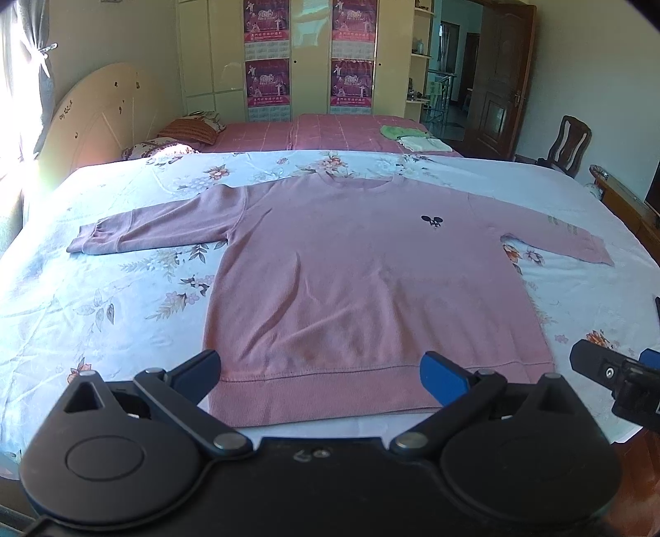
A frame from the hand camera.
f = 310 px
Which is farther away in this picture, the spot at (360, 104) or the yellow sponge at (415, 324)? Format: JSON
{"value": null}

